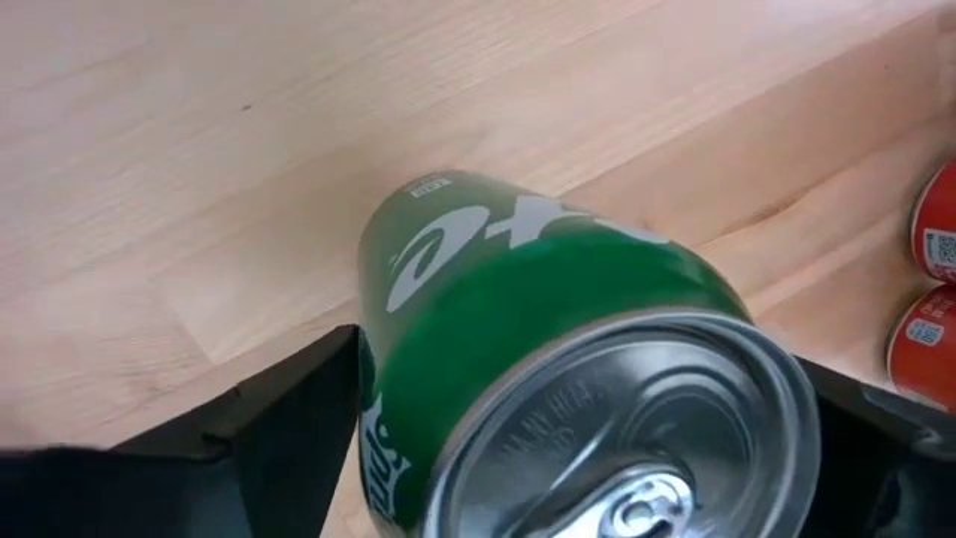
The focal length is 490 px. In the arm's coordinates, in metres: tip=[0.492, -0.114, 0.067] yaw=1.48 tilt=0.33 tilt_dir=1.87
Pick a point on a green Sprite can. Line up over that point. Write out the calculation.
Green Sprite can: pixel (553, 359)
Where the gripper would land: (517, 352)
Error right in the image ≈ -0.014 m, ignoring height (the point only appears right of the landing spot because of the viewpoint)
Error up in the image ≈ 0.018 m
Image right, in the arm's axes = (cos(yaw), sin(yaw)) = (cos(1.48), sin(1.48)) = (0.091, 0.996)
Image up, in the arm's axes = (-sin(yaw), cos(yaw)) = (-0.996, 0.091)
Move = error right × image right + error up × image up = -0.014 × (0.091, 0.996) + 0.018 × (-0.996, 0.091) = (-0.019, -0.012) m
Target = tip + move = (0.492, -0.114) + (-0.019, -0.012) = (0.473, -0.126) m
Length of the move = √((-0.019)² + (-0.012)²) = 0.022 m
Already lined up (within 0.02 m)? 0.022 ≥ 0.02, so no
